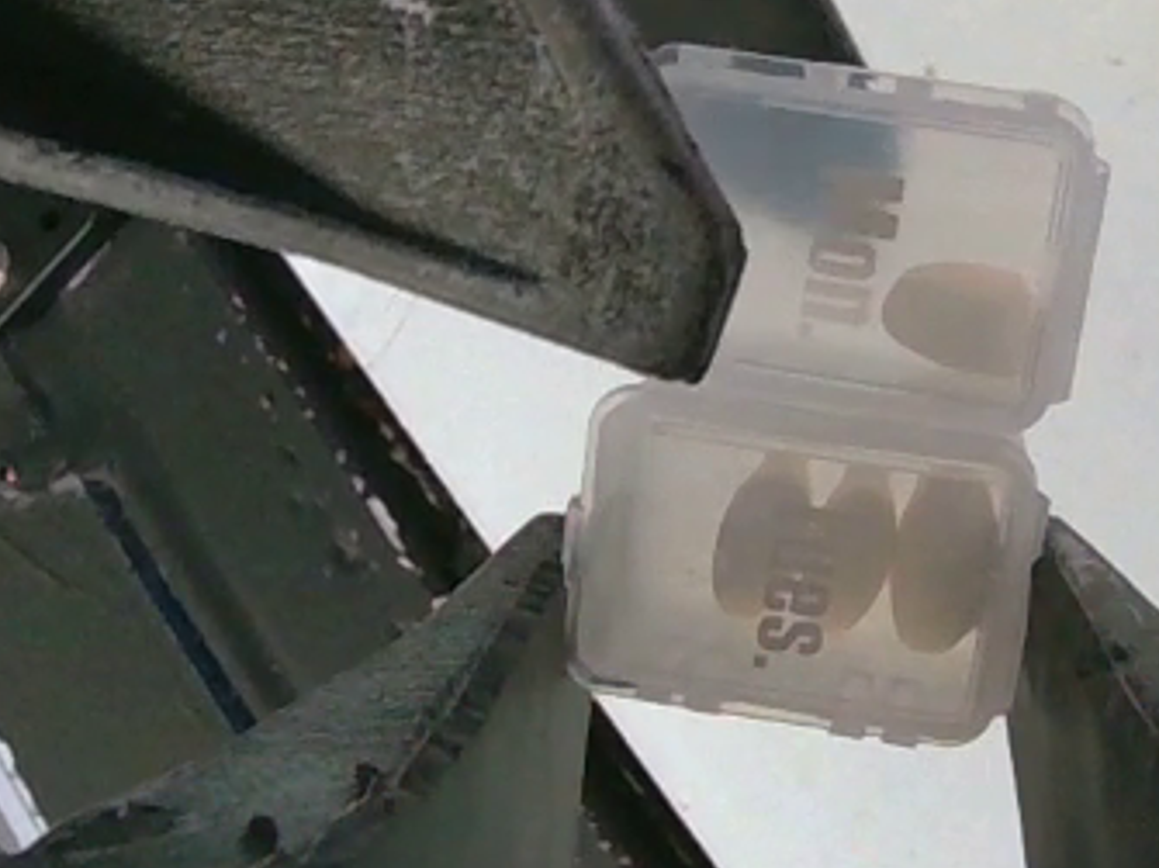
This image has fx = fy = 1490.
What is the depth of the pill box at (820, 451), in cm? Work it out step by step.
Real size ≈ 6.0 cm
Endpoints: (772, 718), (889, 78)
Apparent size = √((889 - 772)² + (718 - 78)²) = 651 px
Distance = focal length × real size / apparent size = 1490 × 6.0 / 651 = 13.7 cm
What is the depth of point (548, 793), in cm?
11.7
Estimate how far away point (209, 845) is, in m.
0.069
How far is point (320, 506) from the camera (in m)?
0.346
